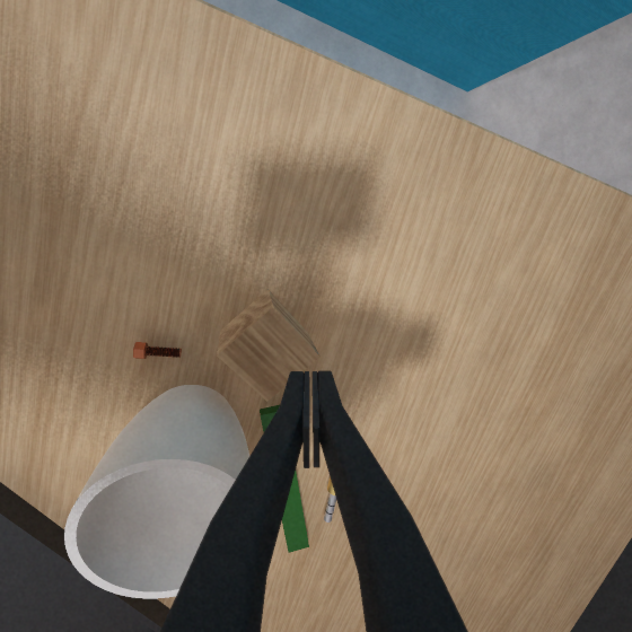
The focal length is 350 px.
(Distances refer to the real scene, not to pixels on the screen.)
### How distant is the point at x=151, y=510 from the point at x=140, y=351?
approximately 9.1 cm

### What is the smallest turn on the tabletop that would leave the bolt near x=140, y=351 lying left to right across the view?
approximately 9°

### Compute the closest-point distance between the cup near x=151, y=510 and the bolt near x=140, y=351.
approximately 1.9 cm

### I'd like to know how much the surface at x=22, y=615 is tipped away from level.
approximately 0°

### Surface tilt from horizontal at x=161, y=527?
approximately 85°

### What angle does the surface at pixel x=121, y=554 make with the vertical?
approximately 2°

